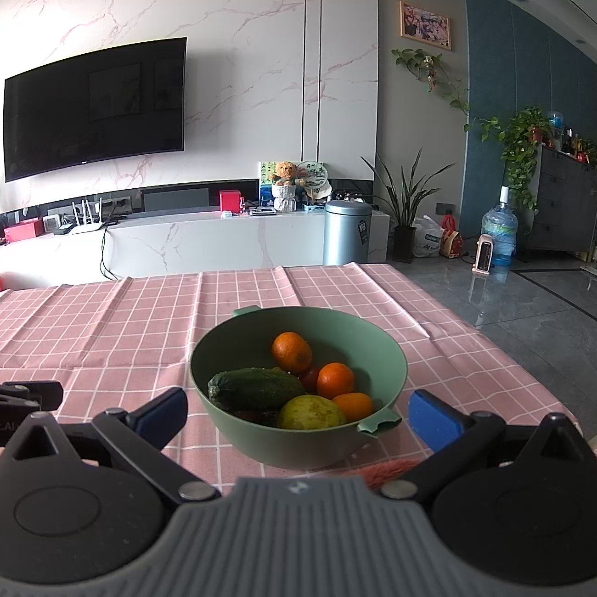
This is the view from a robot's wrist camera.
Input: If this image were projected onto a thin translucent screen, which side of the TV console would the yellow-green fruit @ (x=310, y=412) seem to be on, left or right, to someone standing behind the screen?
[A] left [B] right
Output: A
Input: Is a rightward move in the image the correct choice for getting from the TV console to the yellow-green fruit @ (x=310, y=412)?
[A] no [B] yes
Output: B
Input: If a fog effect that thickens with distance were added to this image, which of the yellow-green fruit @ (x=310, y=412) or the TV console would stay more clearly visible?
[A] the yellow-green fruit [B] the TV console
Output: A
